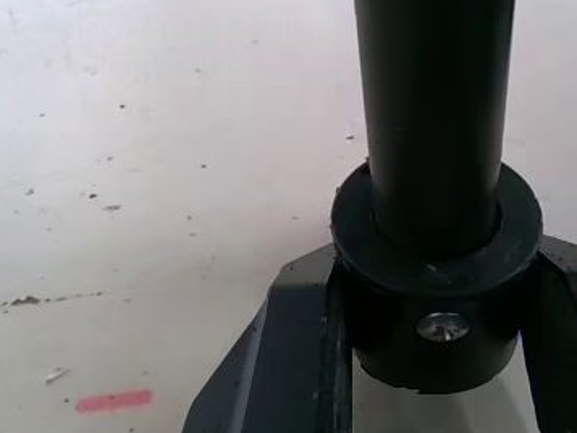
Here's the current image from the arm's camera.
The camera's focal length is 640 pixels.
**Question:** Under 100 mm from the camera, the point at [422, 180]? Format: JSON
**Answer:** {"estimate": true}

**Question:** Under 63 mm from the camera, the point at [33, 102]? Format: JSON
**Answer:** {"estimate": false}

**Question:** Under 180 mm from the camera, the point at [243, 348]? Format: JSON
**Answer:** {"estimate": true}

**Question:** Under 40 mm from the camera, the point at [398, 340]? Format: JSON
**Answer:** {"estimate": false}

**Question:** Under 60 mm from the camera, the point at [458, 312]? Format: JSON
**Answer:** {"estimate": false}

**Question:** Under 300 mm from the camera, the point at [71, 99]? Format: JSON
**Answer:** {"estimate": true}

